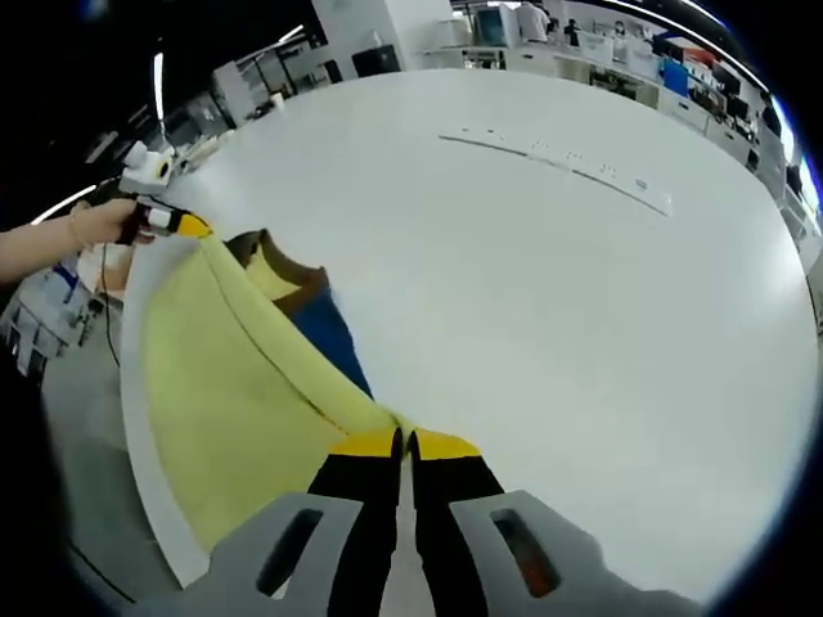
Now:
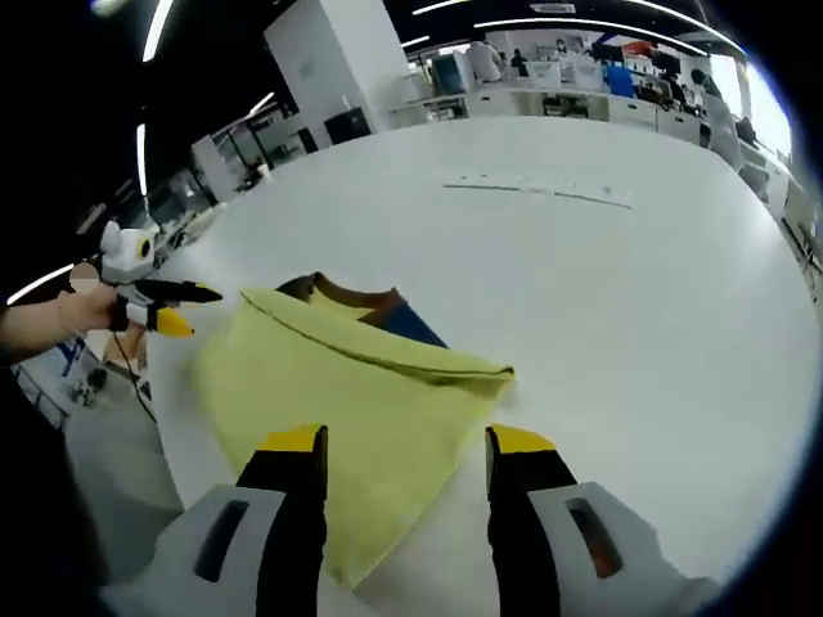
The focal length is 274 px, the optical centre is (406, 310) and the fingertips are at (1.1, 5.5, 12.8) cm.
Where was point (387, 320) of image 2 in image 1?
[305, 307]
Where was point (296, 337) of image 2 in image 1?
[224, 307]
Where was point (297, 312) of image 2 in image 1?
[230, 277]
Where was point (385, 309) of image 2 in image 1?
[308, 290]
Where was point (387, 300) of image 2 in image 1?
[313, 280]
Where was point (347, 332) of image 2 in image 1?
[262, 315]
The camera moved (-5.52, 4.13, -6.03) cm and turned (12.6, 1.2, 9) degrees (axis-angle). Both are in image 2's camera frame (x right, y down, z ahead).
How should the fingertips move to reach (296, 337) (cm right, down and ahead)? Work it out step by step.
Match in image 1: (224, 307)
Lens distortion: too large to triangulate
Depth by eye ≈ 26.5 cm
Right of the camera ≈ -11.3 cm
Down from the camera ≈ 2.8 cm
From the fingertips = (right, down, depth) - fingertips = (-11.3, 2.8, 26.5) - (1.1, 5.5, 12.8) = (-12.4, -2.7, 13.7) cm
Between the fingers? no
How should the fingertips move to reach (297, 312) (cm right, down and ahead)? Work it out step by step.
Match in image 1: (230, 277)
Lens distortion: too large to triangulate
Depth by eye ≈ 28.2 cm
Right of the camera ≈ -11.8 cm
Down from the camera ≈ 0.3 cm
From the fingertips = (right, down, depth) - fingertips = (-11.8, 0.3, 28.2) - (1.1, 5.5, 12.8) = (-12.9, -5.2, 15.4) cm
Between the fingers? no
